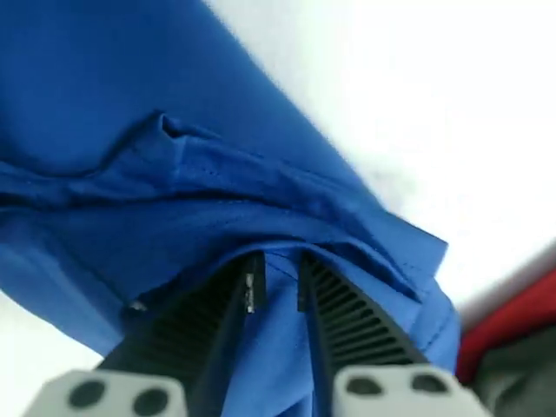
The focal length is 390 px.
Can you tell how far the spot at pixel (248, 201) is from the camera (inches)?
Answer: 5.2in or so.
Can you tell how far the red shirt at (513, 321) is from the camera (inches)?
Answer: 6.3in or so.
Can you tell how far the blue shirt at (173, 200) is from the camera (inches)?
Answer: 5.1in or so.
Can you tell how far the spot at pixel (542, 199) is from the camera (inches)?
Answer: 6.0in or so.
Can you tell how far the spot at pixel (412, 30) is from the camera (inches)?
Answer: 5.1in or so.
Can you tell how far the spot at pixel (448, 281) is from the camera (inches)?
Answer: 6.3in or so.
